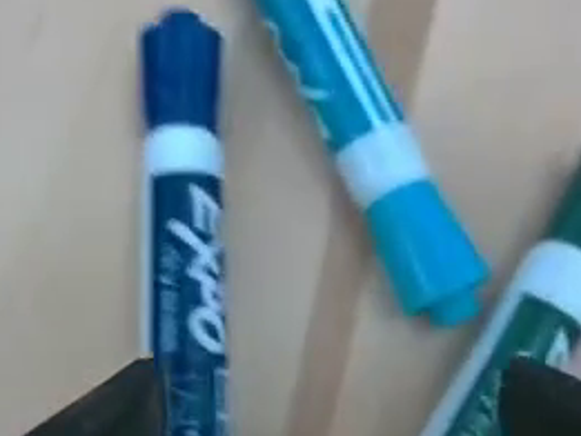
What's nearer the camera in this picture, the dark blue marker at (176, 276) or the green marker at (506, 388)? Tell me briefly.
The green marker, I think.
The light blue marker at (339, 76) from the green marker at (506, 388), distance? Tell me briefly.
I get 0.074 meters.
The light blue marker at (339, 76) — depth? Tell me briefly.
I'd estimate 0.151 meters.
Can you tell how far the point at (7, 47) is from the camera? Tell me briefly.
Roughly 0.171 meters.
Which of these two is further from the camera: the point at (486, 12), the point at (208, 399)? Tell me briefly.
the point at (486, 12)
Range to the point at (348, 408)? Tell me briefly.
It's about 0.148 meters away.
